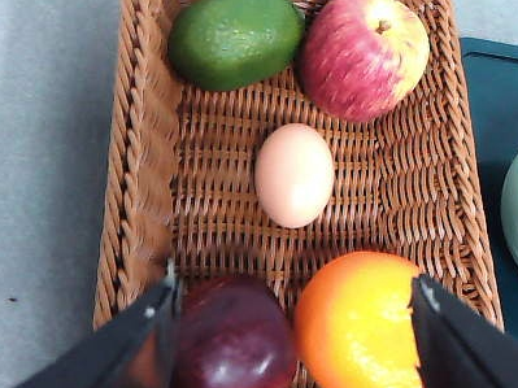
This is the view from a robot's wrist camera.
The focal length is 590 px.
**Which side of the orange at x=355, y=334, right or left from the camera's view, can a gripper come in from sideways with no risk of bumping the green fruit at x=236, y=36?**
right

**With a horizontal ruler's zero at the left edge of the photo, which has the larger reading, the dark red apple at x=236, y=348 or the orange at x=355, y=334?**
the orange

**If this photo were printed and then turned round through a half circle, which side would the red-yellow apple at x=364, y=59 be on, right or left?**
left

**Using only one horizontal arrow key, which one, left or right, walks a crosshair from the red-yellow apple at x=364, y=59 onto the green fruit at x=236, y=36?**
left

